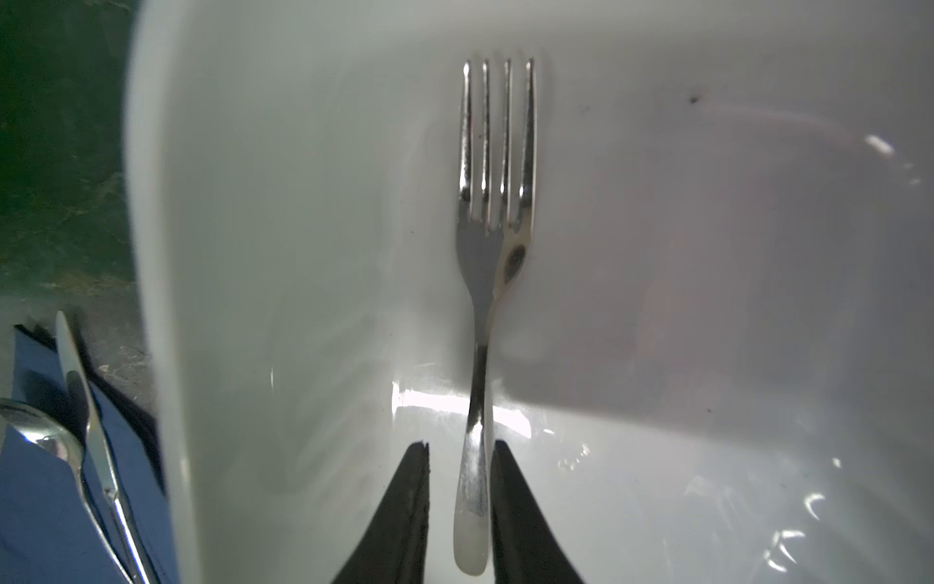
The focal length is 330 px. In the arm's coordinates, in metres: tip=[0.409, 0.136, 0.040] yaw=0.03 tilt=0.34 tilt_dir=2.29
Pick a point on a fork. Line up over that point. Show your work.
Fork: at (494, 240)
Where the gripper would land: (469, 418)
Offset right in the image ≈ 0.008 m
Offset up in the image ≈ 0.060 m
Image right, in the arm's axes = (cos(yaw), sin(yaw)) = (cos(0.03), sin(0.03)) = (1.000, 0.030)
Image up, in the arm's axes = (-sin(yaw), cos(yaw)) = (-0.030, 1.000)
Move = offset right * image right + offset up * image up = 0.008 * (1.000, 0.030) + 0.060 * (-0.030, 1.000) = (0.006, 0.060) m
Goal = tip + move = (0.409, 0.136) + (0.006, 0.060) = (0.415, 0.196) m
Distance to move = sqrt(0.006^2 + 0.060^2) = 0.060 m
Lined up before moving (within 0.02 m)? 0.060 >= 0.02, so no
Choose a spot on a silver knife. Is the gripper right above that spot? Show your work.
Silver knife: at (98, 439)
Where the gripper would land: (469, 418)
Offset right in the image ≈ -0.196 m
Offset up in the image ≈ -0.042 m
Image right, in the arm's axes = (cos(yaw), sin(yaw)) = (cos(0.03), sin(0.03)) = (1.000, 0.030)
Image up, in the arm's axes = (-sin(yaw), cos(yaw)) = (-0.030, 1.000)
Move = offset right * image right + offset up * image up = -0.196 * (1.000, 0.030) + (-0.042) * (-0.030, 1.000) = (-0.195, -0.048) m
Goal = tip + move = (0.409, 0.136) + (-0.195, -0.048) = (0.214, 0.088) m
Distance to move = sqrt((-0.195)^2 + (-0.048)^2) = 0.201 m
Lined up (within 0.02 m)? 0.201 >= 0.02, so no
